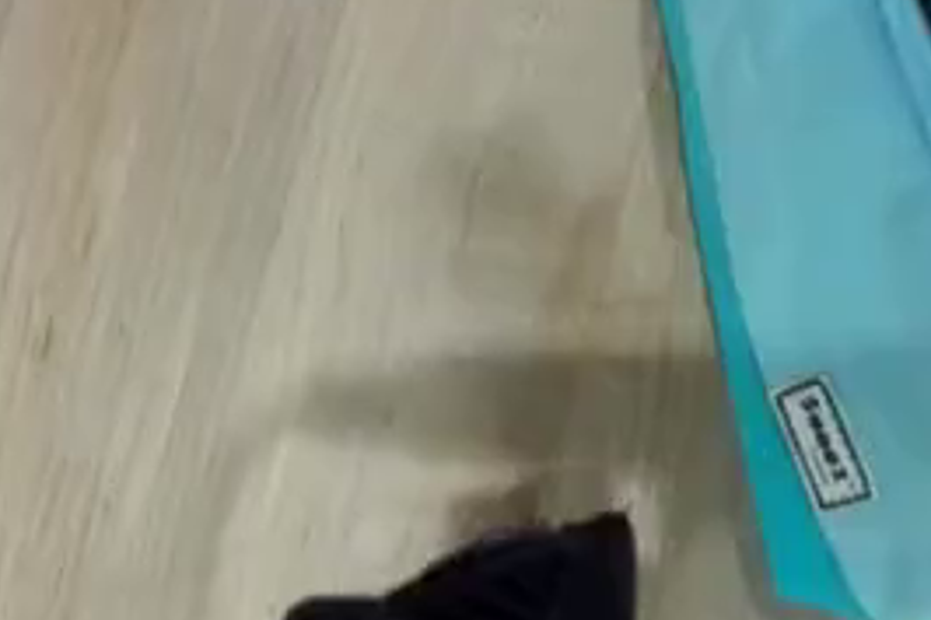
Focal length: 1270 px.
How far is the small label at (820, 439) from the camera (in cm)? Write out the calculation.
Actual size ~ 3.2 cm
Endpoints: (796, 383), (847, 502)
Size in the image = sqrt((847 - 796)**2 + (502 - 383)**2) = 129 px
Depth = focal length * actual size / size in the image = 1270 * 3.2 / 129 = 31.5 cm
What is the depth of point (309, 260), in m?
0.362
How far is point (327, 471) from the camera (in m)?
0.360
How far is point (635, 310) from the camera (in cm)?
36.2
